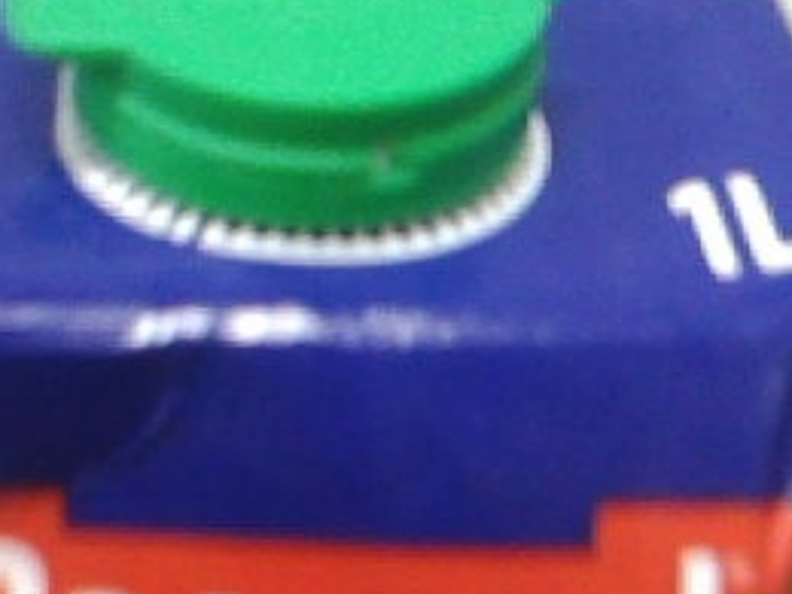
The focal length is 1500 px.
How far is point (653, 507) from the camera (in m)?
0.079
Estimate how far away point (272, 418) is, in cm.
7.7
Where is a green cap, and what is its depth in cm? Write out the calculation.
Location: (300, 44)
Endpoints: (4, 6), (541, 78)
Apparent size = sqrt((541 - 4)^2 + (78 - 6)^2) = 542 px
Physical size: about 3.1 cm
Distance = focal length * physical size / apparent size = 1500 * 3.1 / 542 = 8.6 cm
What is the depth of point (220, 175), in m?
0.081
